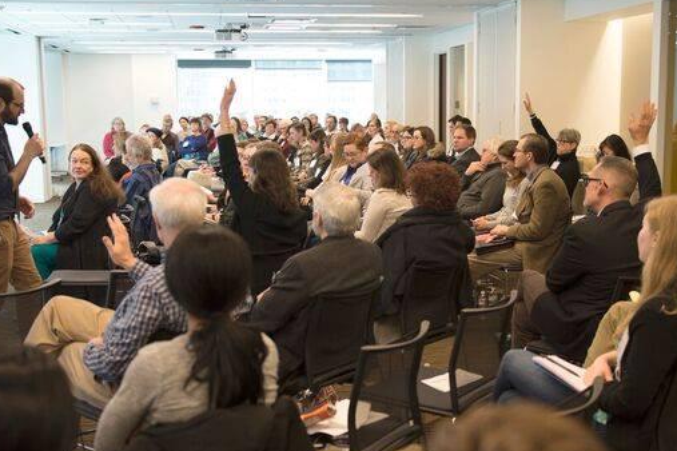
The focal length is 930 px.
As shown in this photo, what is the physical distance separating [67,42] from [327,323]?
17.8 metres

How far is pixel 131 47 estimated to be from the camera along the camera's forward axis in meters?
22.8

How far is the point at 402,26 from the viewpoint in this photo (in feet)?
56.6

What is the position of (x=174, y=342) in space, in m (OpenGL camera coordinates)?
(-0.40, -0.29, -2.29)

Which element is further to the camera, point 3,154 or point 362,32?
point 362,32

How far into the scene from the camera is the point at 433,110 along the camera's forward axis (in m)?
19.8

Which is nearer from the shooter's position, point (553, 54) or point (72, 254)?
point (72, 254)

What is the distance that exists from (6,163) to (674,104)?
6.78 meters

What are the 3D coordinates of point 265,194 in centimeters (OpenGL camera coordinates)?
(-39, 17, -506)

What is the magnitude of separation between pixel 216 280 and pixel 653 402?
1493 millimetres

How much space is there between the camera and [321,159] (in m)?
10.5

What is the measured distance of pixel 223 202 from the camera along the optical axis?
7935mm

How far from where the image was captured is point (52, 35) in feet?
58.8

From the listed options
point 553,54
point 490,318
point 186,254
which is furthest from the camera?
point 553,54

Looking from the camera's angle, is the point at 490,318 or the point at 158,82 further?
the point at 158,82

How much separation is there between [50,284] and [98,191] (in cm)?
181

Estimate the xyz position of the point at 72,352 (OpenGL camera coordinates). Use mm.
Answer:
(-1008, -485, -3565)

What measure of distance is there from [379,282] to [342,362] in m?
0.36

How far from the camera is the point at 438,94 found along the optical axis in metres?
19.6

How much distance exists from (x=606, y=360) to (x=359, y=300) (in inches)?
40.0

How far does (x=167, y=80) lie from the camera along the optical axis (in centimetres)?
2585

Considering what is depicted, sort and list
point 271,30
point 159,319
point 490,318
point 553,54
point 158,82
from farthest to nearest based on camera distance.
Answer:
point 158,82, point 271,30, point 553,54, point 490,318, point 159,319

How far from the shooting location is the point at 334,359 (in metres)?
3.76
